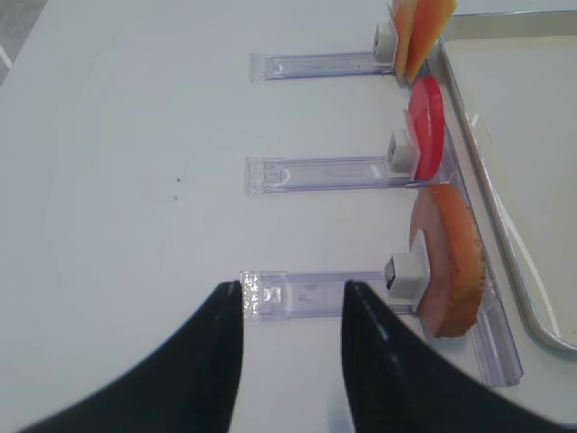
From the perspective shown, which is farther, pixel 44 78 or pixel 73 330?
pixel 44 78

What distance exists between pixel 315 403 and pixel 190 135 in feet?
0.905

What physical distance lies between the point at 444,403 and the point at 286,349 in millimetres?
264

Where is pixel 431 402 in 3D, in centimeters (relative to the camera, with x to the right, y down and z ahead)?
(2.1, 3.0, 6.6)

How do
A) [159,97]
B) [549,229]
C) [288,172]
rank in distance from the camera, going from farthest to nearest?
[159,97]
[288,172]
[549,229]

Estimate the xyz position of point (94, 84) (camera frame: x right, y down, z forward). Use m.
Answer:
(-0.221, -0.127, 0.505)

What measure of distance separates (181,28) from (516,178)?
42.0 centimetres

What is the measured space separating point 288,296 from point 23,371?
0.201m

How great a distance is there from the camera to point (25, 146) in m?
0.455

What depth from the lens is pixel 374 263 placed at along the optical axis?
34.6 cm

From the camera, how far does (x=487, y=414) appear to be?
62 mm

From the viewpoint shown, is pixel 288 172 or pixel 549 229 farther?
pixel 288 172

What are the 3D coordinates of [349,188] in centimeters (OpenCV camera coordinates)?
(5.3, -0.7, 39.1)

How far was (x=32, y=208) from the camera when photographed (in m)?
0.410

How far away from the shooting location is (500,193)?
0.365 m

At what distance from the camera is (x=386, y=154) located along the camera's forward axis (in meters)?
0.400

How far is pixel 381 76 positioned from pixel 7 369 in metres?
0.426

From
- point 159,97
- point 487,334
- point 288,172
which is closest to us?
point 487,334

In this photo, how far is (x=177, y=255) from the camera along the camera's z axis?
1.207 ft

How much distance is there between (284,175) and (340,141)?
0.217ft

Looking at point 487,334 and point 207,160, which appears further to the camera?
point 207,160

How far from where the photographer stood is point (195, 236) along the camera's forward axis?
1.239ft

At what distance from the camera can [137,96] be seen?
0.489m
